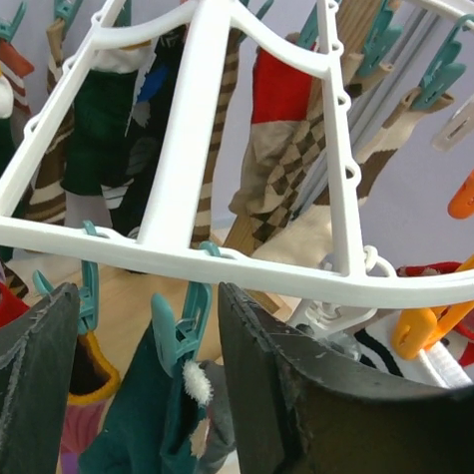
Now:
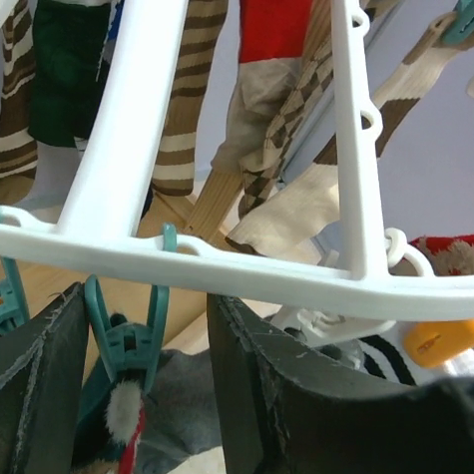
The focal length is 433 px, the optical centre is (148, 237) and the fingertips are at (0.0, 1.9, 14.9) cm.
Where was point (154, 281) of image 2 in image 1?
[204, 279]
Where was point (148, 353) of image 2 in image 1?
[194, 339]
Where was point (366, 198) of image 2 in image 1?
[345, 221]
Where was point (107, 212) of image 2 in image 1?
[170, 230]
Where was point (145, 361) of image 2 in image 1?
[195, 345]
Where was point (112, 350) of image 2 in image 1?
[174, 341]
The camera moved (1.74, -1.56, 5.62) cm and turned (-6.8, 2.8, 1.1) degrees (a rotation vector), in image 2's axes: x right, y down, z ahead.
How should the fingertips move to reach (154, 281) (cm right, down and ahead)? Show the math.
In image 1: (204, 279)
Lens distortion: small
Without the rotation = (204, 279) rotated by (6.8, -2.8, -1.1) degrees = (183, 227)
Parallax in y = 227 - 281 = -54 px
Pixels from centre = 227 - 237 = -10 px
Depth = (focal length * move down - pixels from centre * move ahead) / parallax = (433 * (-1.56) - (-10) * 5.62) / (-54) = (-675.48 - (-56.2)) / (-54) = -619.28 / (-54) = 11.5 cm
Right of the camera = (x - centre x) * depth / focal length = (154 - 148) * 11.5 / 433 = 0.2 cm
Down from the camera = (y - centre y) * depth / focal length = (281 - 237) * 11.5 / 433 = 1.2 cm
Offset = (right, down, depth) - fingertips = (0.2, 1.2, 11.5) - (0.0, 1.9, 14.9) = (0.2, -0.7, -3.4) cm
If I closed now, would that point be between the fingertips? no
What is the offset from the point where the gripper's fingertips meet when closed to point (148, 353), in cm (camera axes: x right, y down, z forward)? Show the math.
In image 1: (194, 339)
Lens distortion: small
Without the rotation = (194, 339) rotated by (6.8, -2.8, -1.1) degrees = (173, 285)
Parallax in y = 285 - 353 = -68 px
Pixels from centre = 285 - 237 = 48 px
Depth = (focal length * move down - pixels from centre * move ahead) / parallax = (433 * (-1.56) - 48 * 5.62) / (-68) = (-675.48 - 269.76) / (-68) = -945.24 / (-68) = 13.9 cm
Right of the camera = (x - centre x) * depth / focal length = (148 - 148) * 13.9 / 433 = 0.0 cm
Down from the camera = (y - centre y) * depth / focal length = (353 - 237) * 13.9 / 433 = 3.7 cm
Offset = (right, down, depth) - fingertips = (0.0, 3.7, 13.9) - (0.0, 1.9, 14.9) = (0.0, 1.8, -1.0) cm
If I closed now, would that point be between the fingertips? yes
